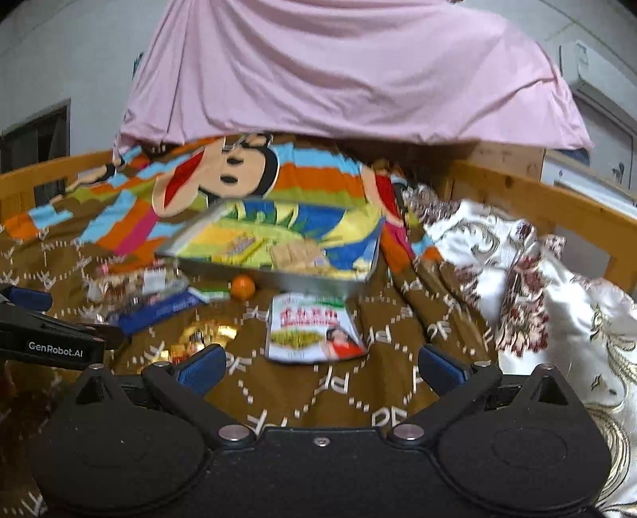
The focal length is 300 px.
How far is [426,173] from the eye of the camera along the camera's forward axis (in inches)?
35.58

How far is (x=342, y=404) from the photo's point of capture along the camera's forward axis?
22.1 cm

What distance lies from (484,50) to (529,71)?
15.1cm

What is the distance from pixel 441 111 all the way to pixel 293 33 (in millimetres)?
534

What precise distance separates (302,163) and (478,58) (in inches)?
23.19

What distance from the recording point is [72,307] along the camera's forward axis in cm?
27.6

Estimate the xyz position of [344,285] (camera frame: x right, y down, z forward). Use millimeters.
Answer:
(28, 13, 380)

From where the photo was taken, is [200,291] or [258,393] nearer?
[258,393]

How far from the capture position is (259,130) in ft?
2.605

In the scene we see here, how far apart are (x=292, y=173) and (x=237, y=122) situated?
0.307m

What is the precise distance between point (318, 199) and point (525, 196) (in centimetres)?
43.0

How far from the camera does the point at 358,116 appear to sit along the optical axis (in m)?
0.732

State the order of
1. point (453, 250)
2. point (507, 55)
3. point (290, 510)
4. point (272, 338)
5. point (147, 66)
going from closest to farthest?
point (290, 510)
point (272, 338)
point (453, 250)
point (507, 55)
point (147, 66)

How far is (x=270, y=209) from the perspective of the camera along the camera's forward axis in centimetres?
61.7

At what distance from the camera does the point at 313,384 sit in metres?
0.249

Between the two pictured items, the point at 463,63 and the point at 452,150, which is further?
the point at 452,150

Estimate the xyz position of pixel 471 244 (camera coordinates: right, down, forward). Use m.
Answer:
(0.242, -0.050, 0.442)

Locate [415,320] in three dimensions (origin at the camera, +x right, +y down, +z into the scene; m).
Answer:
(0.099, 0.048, 0.306)

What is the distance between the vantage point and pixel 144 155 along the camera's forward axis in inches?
32.87

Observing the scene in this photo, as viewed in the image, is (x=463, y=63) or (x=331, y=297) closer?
(x=331, y=297)

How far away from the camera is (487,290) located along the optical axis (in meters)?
0.320

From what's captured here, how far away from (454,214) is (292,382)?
1.470 ft

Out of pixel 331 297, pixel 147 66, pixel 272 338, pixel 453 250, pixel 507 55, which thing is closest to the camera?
pixel 272 338
